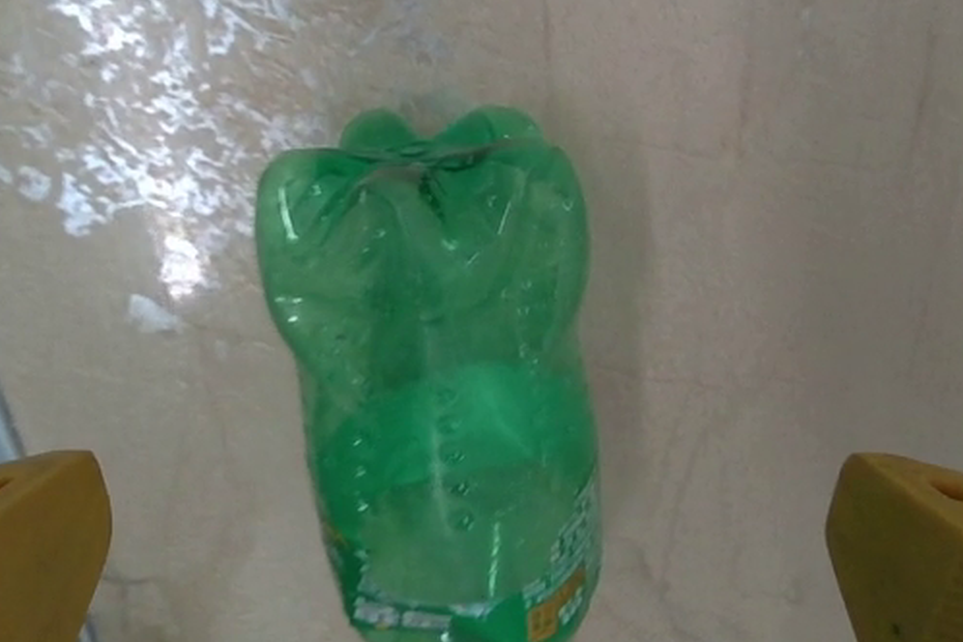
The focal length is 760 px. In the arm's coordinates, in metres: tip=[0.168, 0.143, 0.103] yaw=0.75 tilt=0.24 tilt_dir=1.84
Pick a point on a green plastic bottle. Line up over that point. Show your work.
Green plastic bottle: at (424, 260)
Where the gripper would land: (442, 348)
Error right in the picture ≈ -0.003 m
Error up in the picture ≈ 0.017 m
Picture right, in the arm's axes = (cos(yaw), sin(yaw)) = (cos(0.75), sin(0.75)) = (0.732, 0.682)
Picture up, in the arm's axes = (-sin(yaw), cos(yaw)) = (-0.682, 0.732)
Move = error right × picture right + error up × picture up = -0.003 × (0.732, 0.682) + 0.017 × (-0.682, 0.732) = (-0.014, 0.010) m
Goal = tip + move = (0.168, 0.143) + (-0.014, 0.010) = (0.154, 0.153) m
Length of the move = √((-0.014)² + 0.010²) = 0.017 m
Already lined up (within 0.02 m)? 0.017 < 0.02, so yes
